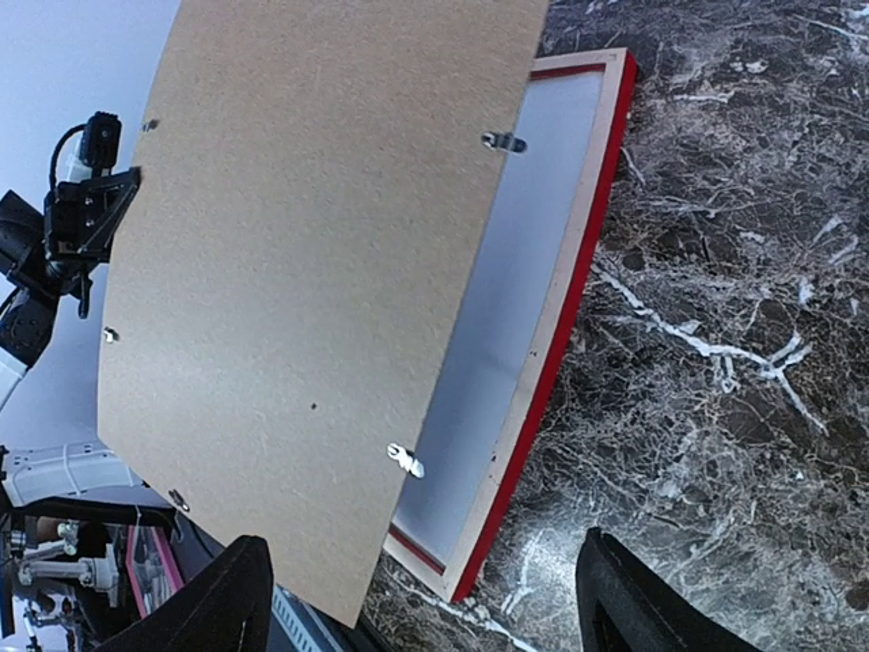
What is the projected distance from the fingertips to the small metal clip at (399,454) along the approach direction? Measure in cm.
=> To be level with the small metal clip at (399,454), the gripper must still advance 12.4 cm.
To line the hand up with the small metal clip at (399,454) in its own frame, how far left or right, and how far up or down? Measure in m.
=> To line the gripper up with the small metal clip at (399,454) in its own frame, it should move 0.013 m left and 0.076 m down.
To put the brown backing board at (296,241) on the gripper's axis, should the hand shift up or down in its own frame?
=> In the gripper's frame, pointing straight at the brown backing board at (296,241) requires the gripper to move up.
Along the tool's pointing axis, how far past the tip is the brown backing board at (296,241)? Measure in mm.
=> Measured along the approach axis, the fingertips are short of the brown backing board at (296,241) by 186 mm.
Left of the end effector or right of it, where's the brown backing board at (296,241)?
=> The lateral correction needed for the brown backing board at (296,241) is to the left.
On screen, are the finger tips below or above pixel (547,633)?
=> The finger tips appear above pixel (547,633) in the photo.
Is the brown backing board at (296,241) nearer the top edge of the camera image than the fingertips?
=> Yes.
